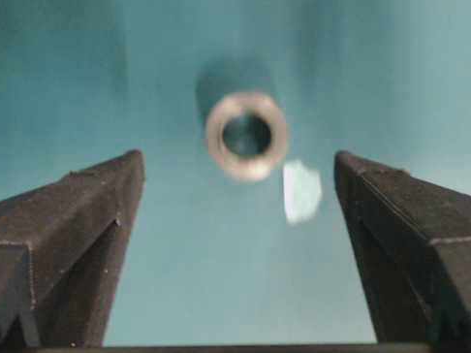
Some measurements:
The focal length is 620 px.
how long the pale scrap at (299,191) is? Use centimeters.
1.9 centimeters
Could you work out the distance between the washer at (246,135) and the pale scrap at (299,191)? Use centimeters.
2.6 centimeters
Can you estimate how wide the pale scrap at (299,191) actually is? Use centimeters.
1.2 centimeters
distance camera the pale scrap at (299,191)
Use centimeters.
19.5 centimeters
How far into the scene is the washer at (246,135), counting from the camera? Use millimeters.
185 millimeters
